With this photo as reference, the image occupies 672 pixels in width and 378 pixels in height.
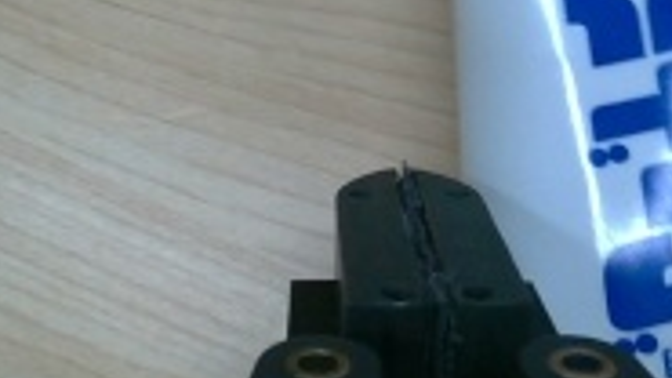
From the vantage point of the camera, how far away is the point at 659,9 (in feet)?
0.350

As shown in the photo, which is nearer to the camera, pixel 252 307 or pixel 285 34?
pixel 252 307

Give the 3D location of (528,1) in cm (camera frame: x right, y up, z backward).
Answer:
(2.8, 2.7, -11.4)

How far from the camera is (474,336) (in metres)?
0.077

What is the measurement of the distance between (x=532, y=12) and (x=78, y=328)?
0.271 ft

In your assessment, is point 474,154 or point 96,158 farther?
point 96,158

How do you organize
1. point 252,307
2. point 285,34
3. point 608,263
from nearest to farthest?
1. point 608,263
2. point 252,307
3. point 285,34

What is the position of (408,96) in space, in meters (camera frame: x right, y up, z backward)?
(0.012, 0.016, -0.133)

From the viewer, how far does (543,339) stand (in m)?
0.076

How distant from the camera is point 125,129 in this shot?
0.444ft

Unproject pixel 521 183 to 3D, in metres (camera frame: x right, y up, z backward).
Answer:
(0.022, 0.001, -0.092)

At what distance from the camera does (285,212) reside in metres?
0.126

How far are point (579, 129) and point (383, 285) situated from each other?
0.043m

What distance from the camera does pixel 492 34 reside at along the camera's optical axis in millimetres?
118

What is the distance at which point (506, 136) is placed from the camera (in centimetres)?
9.6

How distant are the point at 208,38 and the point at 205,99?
1.3 cm

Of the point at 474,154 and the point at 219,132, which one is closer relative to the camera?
the point at 474,154

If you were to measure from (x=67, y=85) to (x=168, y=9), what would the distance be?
0.076ft

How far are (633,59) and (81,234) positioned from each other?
0.287 ft

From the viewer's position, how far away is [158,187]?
130mm

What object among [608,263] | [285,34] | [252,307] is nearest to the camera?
[608,263]

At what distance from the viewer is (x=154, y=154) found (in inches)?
5.21

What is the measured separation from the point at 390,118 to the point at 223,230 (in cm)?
3.3
